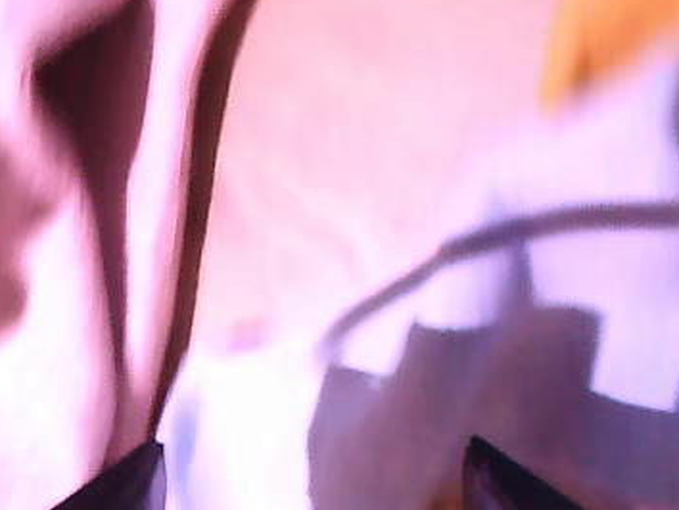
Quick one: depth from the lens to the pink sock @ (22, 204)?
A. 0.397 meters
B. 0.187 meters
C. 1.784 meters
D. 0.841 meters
B
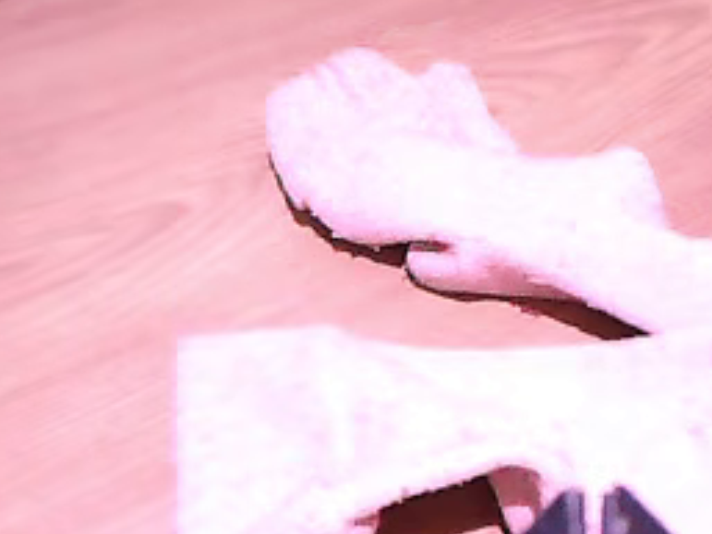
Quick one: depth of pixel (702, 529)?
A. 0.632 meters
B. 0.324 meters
B
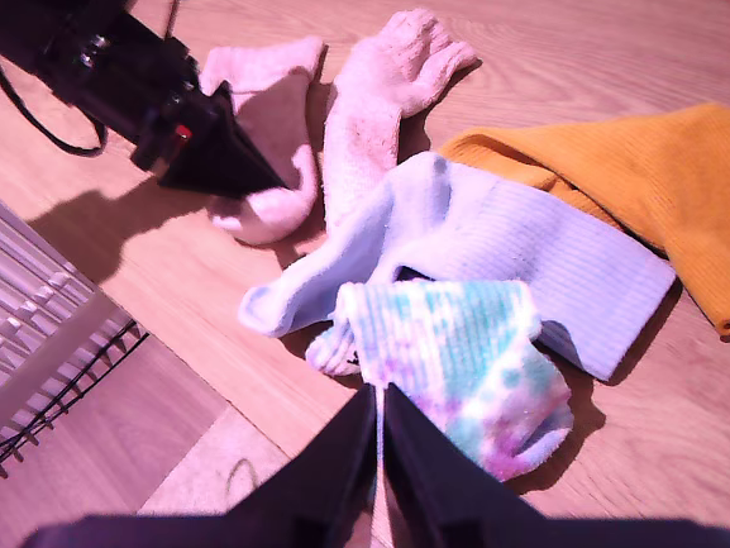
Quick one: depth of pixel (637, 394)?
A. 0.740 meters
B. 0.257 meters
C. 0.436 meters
B
